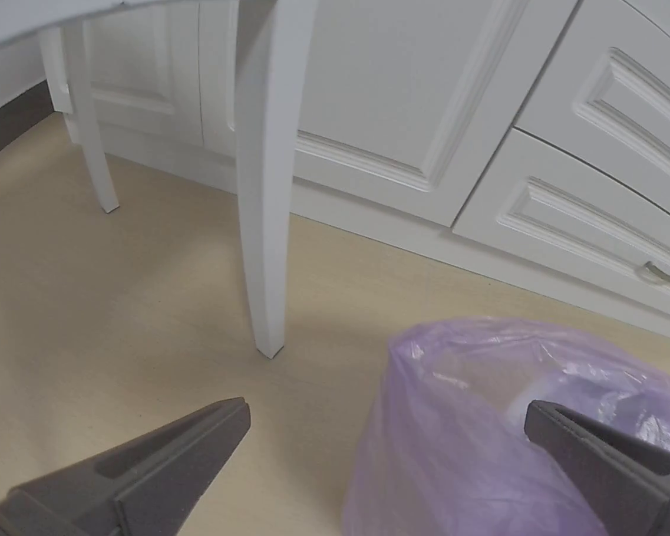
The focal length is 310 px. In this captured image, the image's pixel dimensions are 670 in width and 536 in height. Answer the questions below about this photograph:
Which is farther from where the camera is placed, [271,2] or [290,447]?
[290,447]

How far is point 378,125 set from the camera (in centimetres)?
35.0

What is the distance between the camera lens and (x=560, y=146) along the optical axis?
28.5 cm

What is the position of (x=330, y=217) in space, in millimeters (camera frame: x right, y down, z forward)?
(-9, -82, 499)

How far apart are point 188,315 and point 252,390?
127 millimetres

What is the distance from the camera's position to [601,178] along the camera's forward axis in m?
0.291

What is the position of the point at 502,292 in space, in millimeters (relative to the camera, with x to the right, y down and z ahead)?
(292, 46, 485)

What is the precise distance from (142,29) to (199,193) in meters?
0.275

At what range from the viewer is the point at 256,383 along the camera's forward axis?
1.128 feet

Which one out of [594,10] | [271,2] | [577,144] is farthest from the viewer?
[577,144]

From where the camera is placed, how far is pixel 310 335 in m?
0.392

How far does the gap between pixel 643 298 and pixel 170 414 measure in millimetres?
779

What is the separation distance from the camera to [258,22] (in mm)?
104

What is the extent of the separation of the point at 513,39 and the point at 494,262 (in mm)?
342

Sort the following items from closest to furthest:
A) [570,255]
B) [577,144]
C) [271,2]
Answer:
1. [271,2]
2. [577,144]
3. [570,255]

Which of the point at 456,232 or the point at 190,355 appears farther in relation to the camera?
the point at 456,232

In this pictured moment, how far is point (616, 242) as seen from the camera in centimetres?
34.6

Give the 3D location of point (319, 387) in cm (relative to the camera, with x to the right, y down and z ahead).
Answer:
(-2.1, 14.1, 35.2)

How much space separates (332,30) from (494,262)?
16.37 inches

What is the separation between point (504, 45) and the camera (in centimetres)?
23.2

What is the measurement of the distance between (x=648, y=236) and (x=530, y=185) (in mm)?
235

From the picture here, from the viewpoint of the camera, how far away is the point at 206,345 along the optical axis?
361mm

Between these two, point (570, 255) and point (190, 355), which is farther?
point (570, 255)
